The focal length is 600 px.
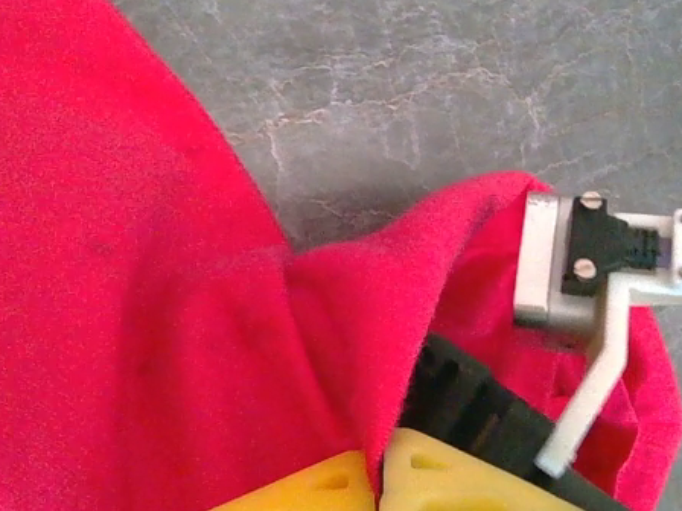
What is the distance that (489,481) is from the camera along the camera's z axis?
2.96 inches

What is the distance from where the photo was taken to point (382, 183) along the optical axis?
0.272 metres

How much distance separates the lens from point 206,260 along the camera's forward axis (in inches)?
8.42

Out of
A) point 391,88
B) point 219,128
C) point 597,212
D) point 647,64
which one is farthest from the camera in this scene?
point 647,64

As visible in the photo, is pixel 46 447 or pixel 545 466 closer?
pixel 545 466

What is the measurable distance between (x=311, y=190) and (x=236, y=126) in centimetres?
4.1

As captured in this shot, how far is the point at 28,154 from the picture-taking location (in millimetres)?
190

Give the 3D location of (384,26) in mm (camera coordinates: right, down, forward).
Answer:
(20, -104, 269)

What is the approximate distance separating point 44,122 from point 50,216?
0.030 m

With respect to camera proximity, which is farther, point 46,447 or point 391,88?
point 391,88

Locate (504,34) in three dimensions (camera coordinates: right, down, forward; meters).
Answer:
(0.084, -0.114, 0.300)

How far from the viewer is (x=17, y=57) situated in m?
0.192

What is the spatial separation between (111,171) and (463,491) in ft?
0.543

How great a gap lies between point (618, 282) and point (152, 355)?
144 mm

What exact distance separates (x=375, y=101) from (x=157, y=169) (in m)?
0.107

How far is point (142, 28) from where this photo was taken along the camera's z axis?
0.732 ft

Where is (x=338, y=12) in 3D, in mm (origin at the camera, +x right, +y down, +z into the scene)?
(-1, -106, 258)

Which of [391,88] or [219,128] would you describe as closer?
[219,128]

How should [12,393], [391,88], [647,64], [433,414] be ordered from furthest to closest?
1. [647,64]
2. [391,88]
3. [12,393]
4. [433,414]

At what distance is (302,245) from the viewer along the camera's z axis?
256 mm

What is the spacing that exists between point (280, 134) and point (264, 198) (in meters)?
0.028

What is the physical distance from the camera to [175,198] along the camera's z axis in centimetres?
21.2

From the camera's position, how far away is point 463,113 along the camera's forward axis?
0.291m
